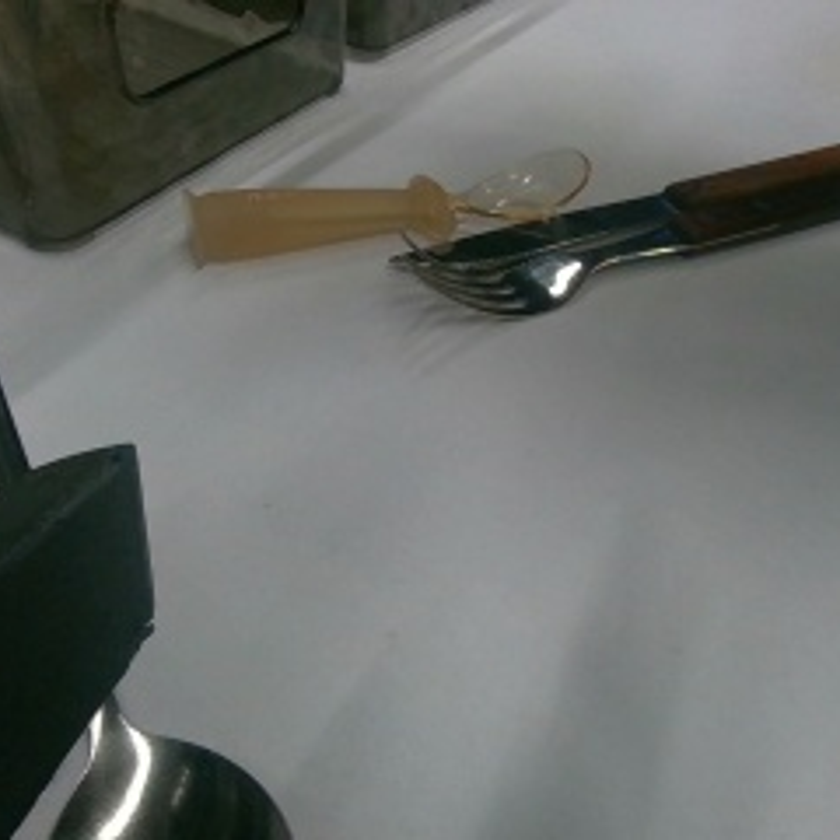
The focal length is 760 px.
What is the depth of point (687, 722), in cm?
14.1
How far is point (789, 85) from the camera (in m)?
0.37
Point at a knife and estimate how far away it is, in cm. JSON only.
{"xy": [596, 225], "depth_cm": 24.4}
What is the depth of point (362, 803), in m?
0.12
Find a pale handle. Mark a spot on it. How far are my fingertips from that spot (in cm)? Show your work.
Where the fingertips would meet: pixel (514, 463), depth ≈ 11.2 cm
Pale handle: pixel (250, 222), depth ≈ 21.2 cm
Ahead = object depth − fingertip depth = 21.2 − 11.2 = 10.0 cm
Right of the fingertips ≈ -6.4 cm
Down from the fingertips ≈ -6.1 cm
Distance = √(ahead² + right² + down²) = √(10.0² + (-6.4)² + (-6.1)²) = 13.3 cm
